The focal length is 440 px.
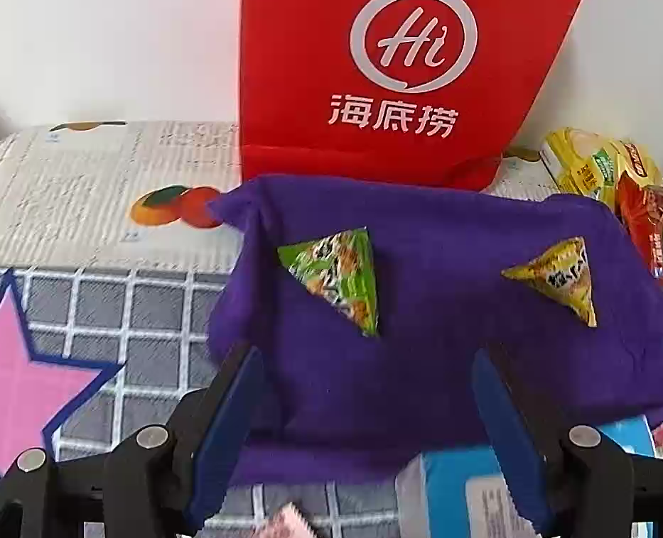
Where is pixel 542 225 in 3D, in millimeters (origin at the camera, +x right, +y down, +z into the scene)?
(187, -37, 354)

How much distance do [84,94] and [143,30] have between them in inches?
3.81

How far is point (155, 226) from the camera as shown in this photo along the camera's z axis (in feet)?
1.070

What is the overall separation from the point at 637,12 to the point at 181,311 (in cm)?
53.7

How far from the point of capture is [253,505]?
0.715ft

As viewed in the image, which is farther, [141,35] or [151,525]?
[141,35]

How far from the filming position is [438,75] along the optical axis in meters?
0.272

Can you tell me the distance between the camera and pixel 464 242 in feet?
1.136

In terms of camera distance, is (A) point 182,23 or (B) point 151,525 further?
(A) point 182,23

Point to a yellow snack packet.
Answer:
(561, 280)

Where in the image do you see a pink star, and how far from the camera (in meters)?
(6, 393), 0.223 meters

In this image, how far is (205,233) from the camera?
1.077 ft

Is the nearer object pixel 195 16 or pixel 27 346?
pixel 27 346

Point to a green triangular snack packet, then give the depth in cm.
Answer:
[338,276], 27.1 cm

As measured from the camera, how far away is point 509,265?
13.43 inches

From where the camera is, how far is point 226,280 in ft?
0.997

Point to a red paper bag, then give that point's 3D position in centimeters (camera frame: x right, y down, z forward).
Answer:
(411, 31), at (4.9, -15.0, 24.3)

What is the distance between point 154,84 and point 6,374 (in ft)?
0.955

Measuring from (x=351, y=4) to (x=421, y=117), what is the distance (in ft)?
0.346

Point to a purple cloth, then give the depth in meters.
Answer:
[418, 336], 0.295 meters

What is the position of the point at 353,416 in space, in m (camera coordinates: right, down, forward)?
(0.012, 0.090, 0.255)

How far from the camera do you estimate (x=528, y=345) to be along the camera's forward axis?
300 mm
